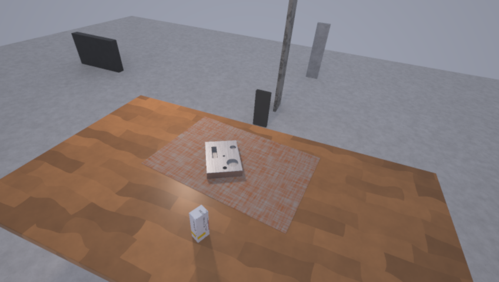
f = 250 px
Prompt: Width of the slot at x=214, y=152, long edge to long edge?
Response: 0.7 inches.

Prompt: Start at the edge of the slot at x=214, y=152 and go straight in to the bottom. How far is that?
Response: 0.7 inches.

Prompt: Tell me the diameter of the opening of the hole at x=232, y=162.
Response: 1.5 inches.

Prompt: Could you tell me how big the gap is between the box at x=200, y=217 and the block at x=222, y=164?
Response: 6.7 inches.

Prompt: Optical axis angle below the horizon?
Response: 37 deg.

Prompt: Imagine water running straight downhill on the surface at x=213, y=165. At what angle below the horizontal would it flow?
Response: 0 deg.

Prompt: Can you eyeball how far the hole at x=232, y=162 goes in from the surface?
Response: 0.4 inches.

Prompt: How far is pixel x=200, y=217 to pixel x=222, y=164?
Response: 9.9 inches.

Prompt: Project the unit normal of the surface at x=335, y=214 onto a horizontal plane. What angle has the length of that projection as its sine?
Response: 0 deg.

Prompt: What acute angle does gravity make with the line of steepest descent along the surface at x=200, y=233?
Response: 0 deg.

